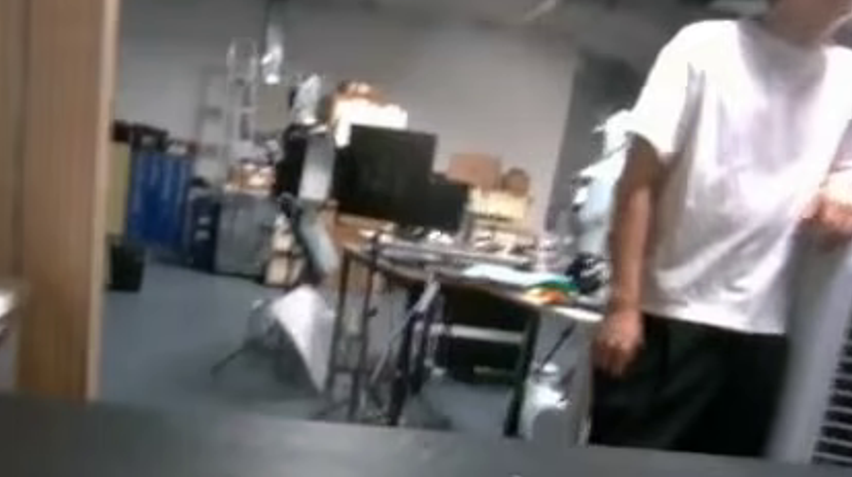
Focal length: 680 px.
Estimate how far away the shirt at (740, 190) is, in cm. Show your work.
Real size ≈ 53.1 cm
Edge pixels: (714, 326), (771, 34)
Size in pixels = sqrt((771 - 714)^2 + (326 - 34)^2) = 298 px
Distance from the camera = focal length * real size / size in pixels = 680 * 53.1 / 298 = 121.2 cm
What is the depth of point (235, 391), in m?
3.252
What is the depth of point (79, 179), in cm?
102.8
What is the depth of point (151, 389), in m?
3.107
